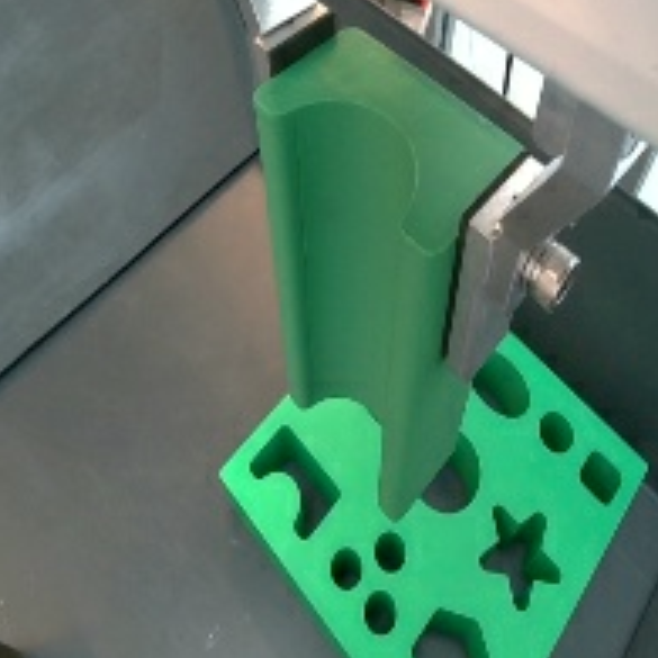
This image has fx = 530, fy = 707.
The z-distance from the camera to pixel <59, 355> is 49 cm.
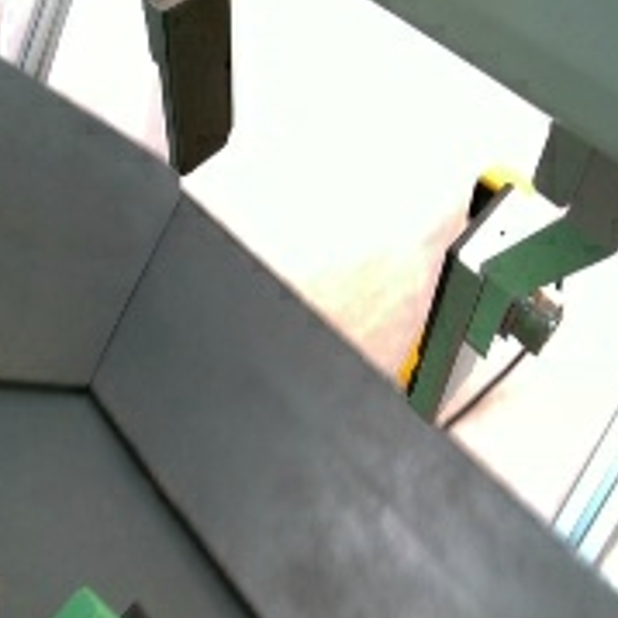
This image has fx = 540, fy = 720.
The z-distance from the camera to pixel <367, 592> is 39 cm.
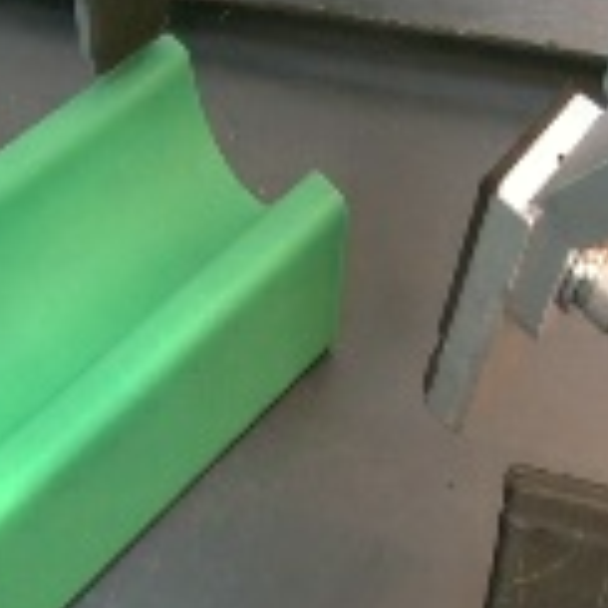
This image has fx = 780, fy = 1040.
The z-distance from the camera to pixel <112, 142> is 17 cm.
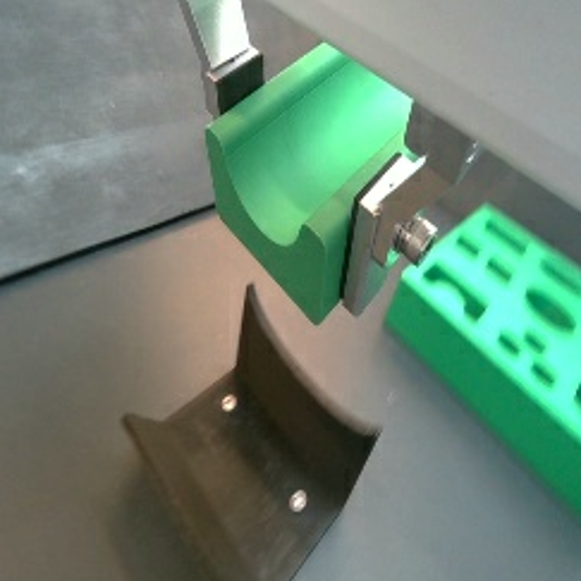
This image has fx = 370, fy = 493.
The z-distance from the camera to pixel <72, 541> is 22 cm.
